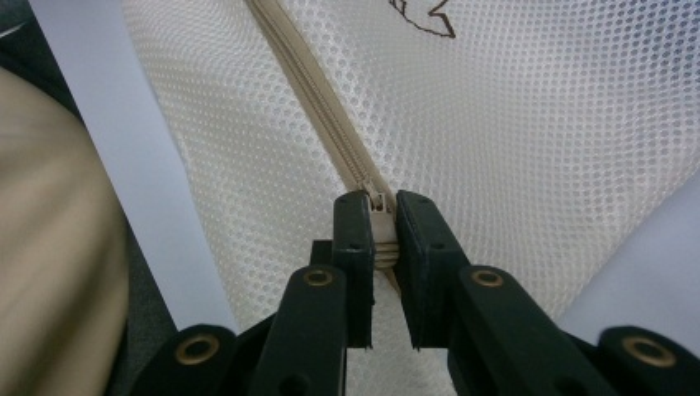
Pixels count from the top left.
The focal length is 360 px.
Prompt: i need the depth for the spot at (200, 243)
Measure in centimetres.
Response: 17.8 cm.

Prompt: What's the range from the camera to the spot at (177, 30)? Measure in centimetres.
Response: 16.1 cm.

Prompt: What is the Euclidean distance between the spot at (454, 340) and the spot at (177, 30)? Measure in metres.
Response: 0.169 m.

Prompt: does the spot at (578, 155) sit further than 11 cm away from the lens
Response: Yes.

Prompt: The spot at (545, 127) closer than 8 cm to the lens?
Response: No.

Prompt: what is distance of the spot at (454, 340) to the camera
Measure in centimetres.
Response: 7.5 cm.

